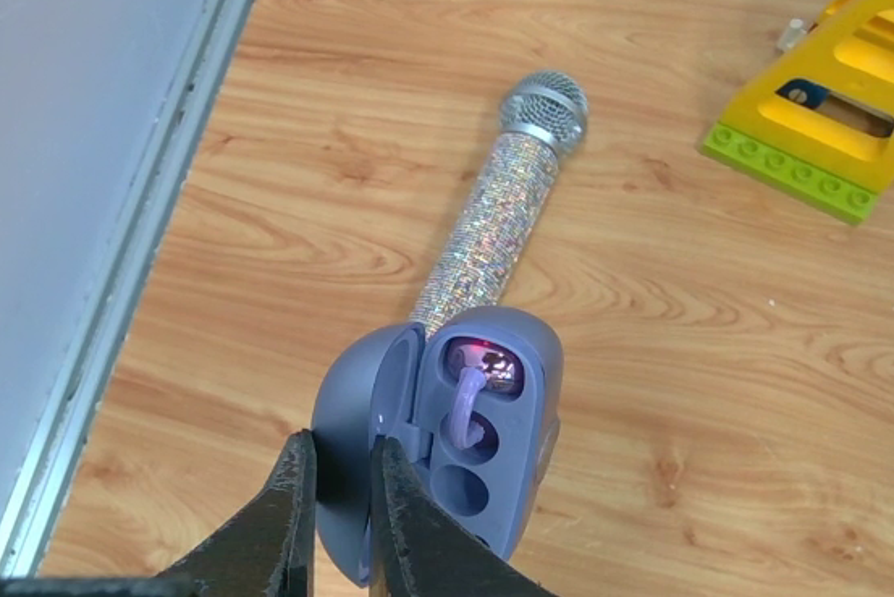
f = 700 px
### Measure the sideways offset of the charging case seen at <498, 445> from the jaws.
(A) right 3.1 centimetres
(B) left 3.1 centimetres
(A)

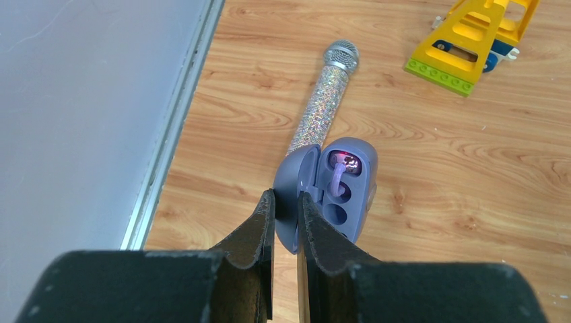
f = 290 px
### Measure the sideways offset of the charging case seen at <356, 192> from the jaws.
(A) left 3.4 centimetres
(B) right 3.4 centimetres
(B)

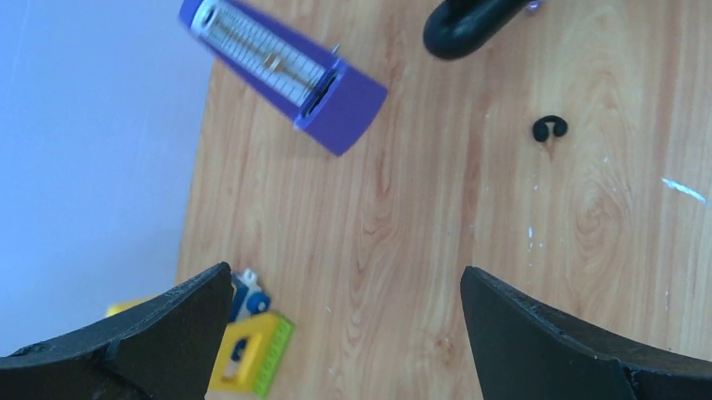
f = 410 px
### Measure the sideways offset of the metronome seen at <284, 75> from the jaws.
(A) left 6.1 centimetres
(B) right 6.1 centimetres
(A)

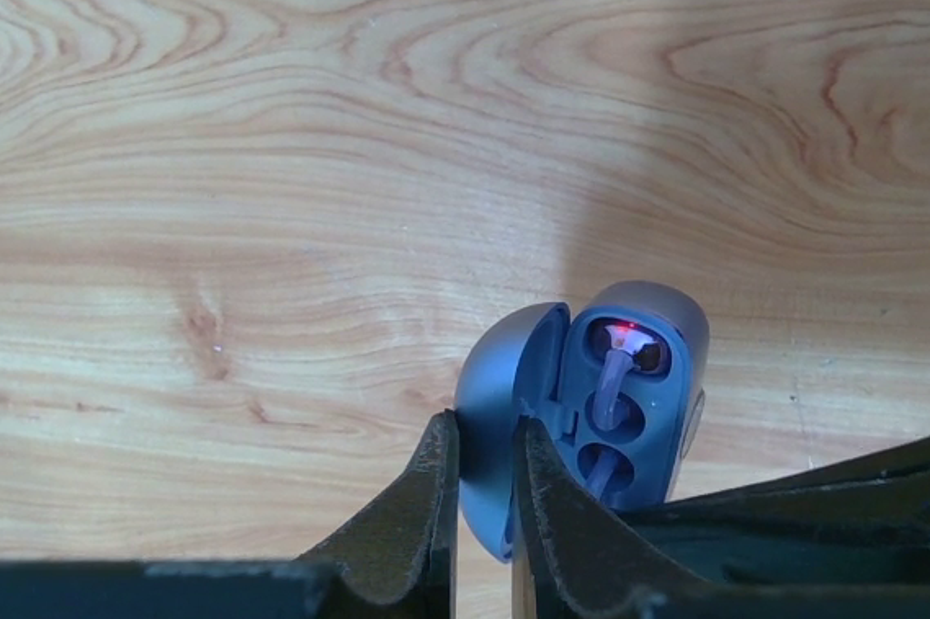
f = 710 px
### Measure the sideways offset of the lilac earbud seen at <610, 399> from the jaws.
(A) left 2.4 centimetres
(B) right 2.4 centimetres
(B)

